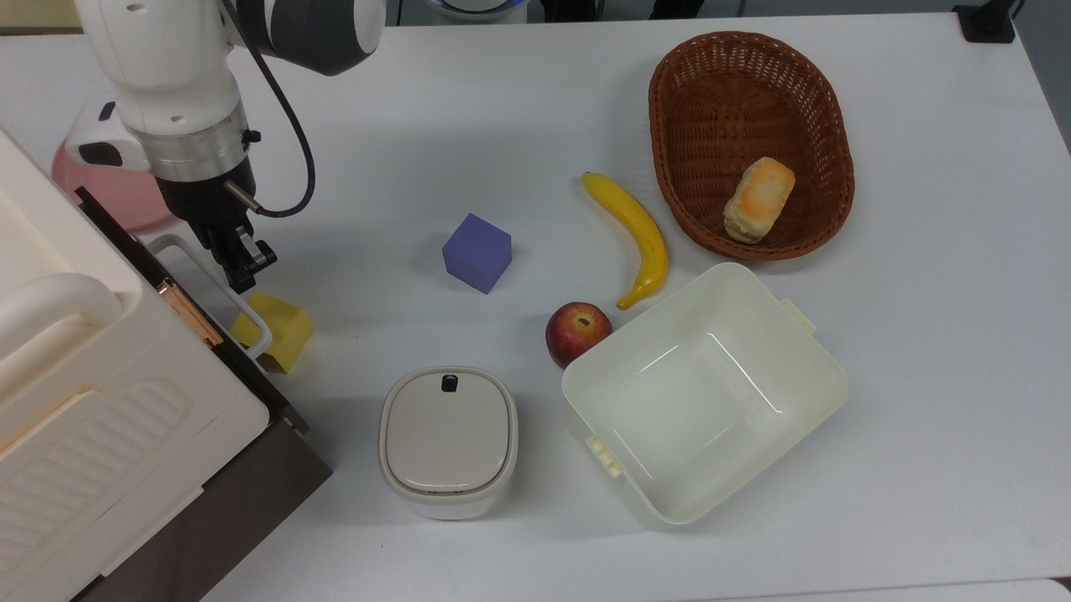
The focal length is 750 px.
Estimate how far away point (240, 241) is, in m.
0.65
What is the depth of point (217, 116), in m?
0.55
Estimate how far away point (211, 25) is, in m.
0.50
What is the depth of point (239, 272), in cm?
67.9
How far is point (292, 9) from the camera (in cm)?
52.6
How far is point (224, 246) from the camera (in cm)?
66.8
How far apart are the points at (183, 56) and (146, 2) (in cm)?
4.1
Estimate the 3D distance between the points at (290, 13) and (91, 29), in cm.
12.5
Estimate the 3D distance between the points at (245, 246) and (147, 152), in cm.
12.0
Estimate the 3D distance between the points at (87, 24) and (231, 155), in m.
0.13
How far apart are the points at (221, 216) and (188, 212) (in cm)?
2.5
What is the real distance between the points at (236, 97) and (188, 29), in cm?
8.0
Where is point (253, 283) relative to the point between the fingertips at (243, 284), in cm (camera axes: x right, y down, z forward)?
1.4, -0.1, -1.1
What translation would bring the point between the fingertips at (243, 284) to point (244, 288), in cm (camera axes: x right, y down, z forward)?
0.9, 0.4, -1.8
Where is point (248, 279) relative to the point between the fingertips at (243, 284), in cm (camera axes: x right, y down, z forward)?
1.3, -0.4, -1.9
